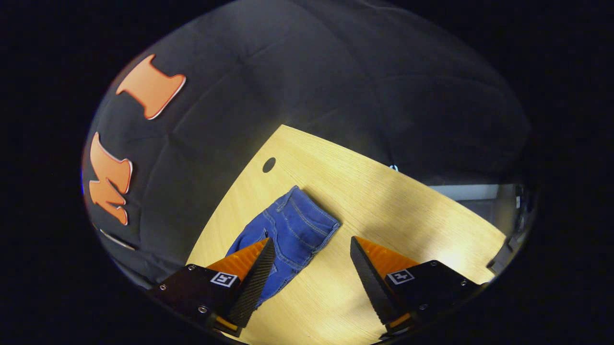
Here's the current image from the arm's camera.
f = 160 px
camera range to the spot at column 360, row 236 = 0.198 m.
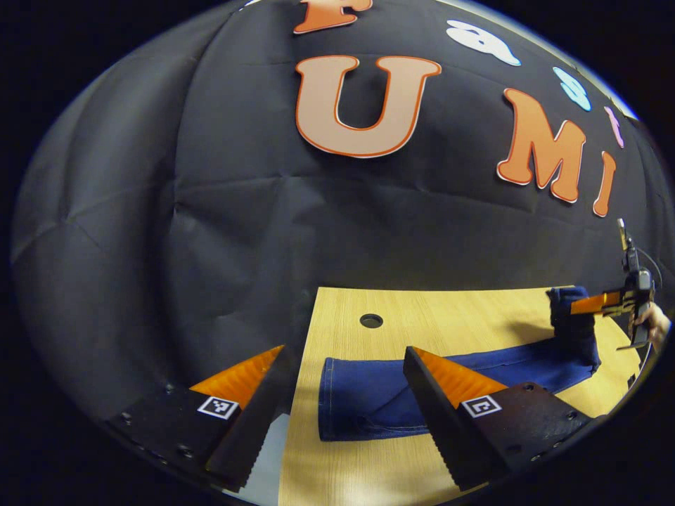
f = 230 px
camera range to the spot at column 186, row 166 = 0.400 m.
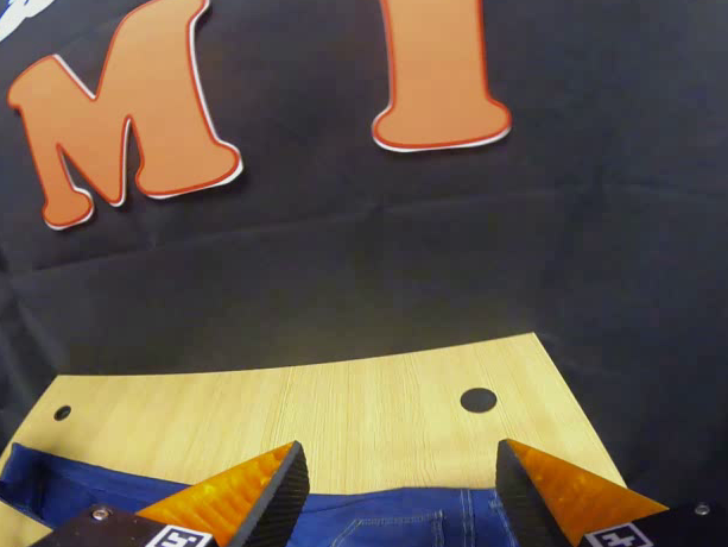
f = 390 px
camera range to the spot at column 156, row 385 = 0.378 m.
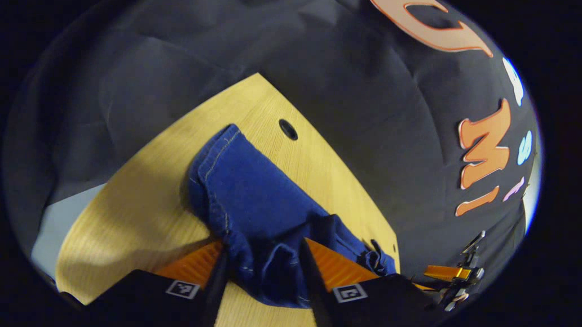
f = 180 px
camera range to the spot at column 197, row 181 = 0.145 m.
